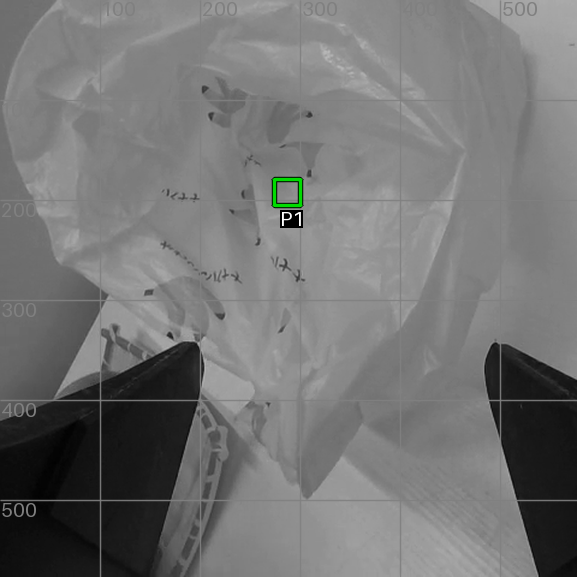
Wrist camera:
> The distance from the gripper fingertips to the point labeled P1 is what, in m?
0.226
